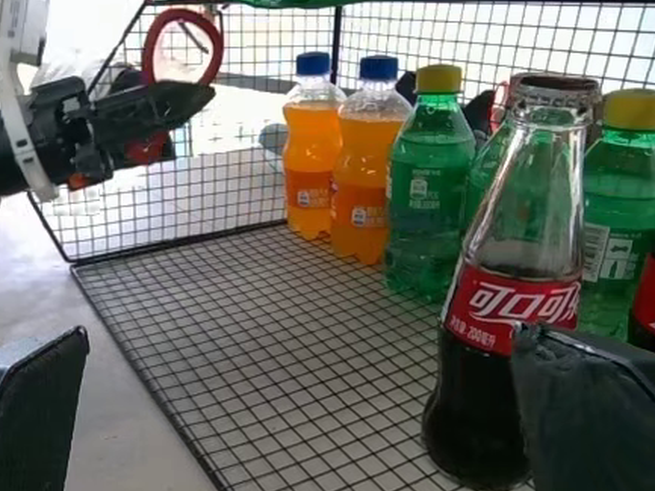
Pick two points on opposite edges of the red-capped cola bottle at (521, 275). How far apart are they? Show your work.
True size ≈ 18.0 cm
Edge pixels: (458, 481), (583, 78)
Size in pixels = sqrt((583 - 458)^2 + (481 - 78)^2) = 422 px
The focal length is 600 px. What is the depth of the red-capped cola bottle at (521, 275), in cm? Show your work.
Depth = focal length * true size / size in pixels = 600 * 18.0 / 422 = 25.6 cm
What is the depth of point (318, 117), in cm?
49.6
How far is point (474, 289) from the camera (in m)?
0.251
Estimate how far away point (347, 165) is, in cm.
46.7
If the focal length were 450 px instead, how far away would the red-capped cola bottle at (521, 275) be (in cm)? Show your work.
Depth = focal length * true size / size in pixels = 450 * 18.0 / 422 = 19.2 cm
